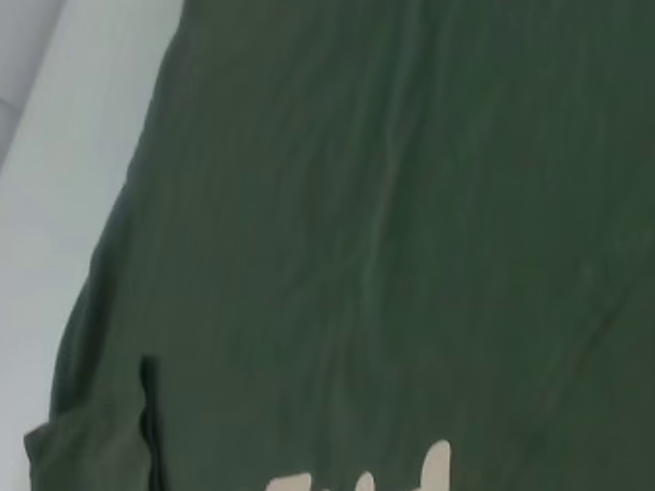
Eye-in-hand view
Operator: Is the camera more than 59cm away from the shirt seen at column 546, row 188? Answer yes or no.
Robot: no
Operator: Estimate the distance that separates the shirt seen at column 546, row 188 and the spot at column 564, row 38. I need it in centimetres.
Robot: 6.5cm
Operator: what is distance of the spot at column 624, row 378 to the camera
I need it in centimetres.
Robot: 31.8cm
Operator: distance from camera to the spot at column 485, row 188, in centimetres?
Robot: 41.6cm
